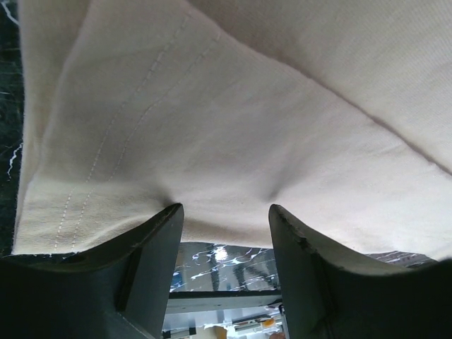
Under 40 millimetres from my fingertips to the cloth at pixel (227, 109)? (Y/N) N
